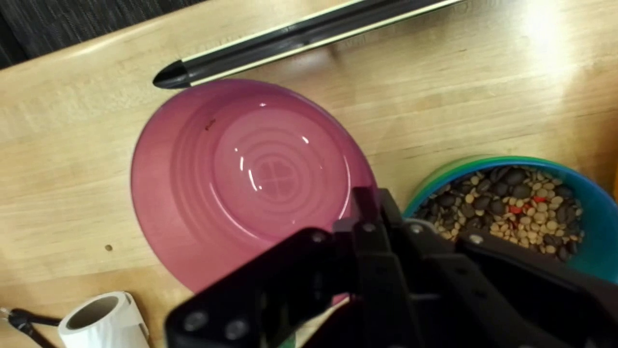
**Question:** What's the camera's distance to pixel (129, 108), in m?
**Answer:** Approx. 0.268 m.

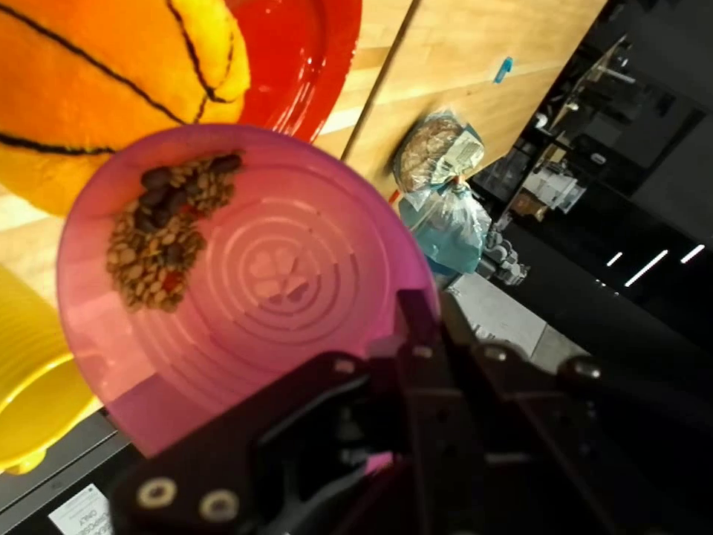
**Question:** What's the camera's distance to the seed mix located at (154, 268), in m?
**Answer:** Approx. 0.191 m.

